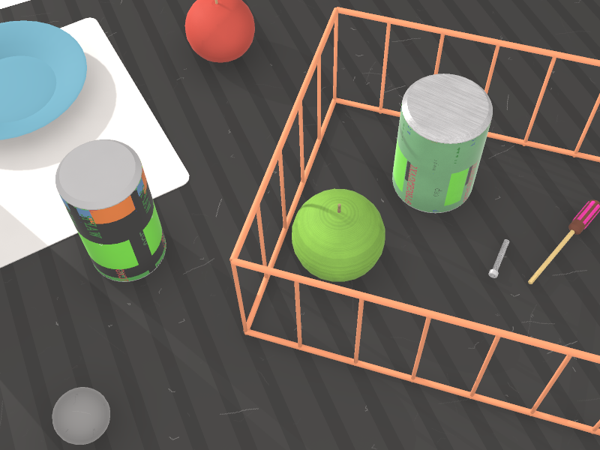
Find the real distance, not the image one, between the bolt located at (499, 259) and the spot at (437, 238). [cm] Leave out the unit.

5.6

Give the depth of the screwdriver located at (574, 229) relative to the camera. [cm] Leave out the unit.

70.2

How far does the camera sit from the bolt located at (499, 259), in cm? Leave out the unit.

69.2

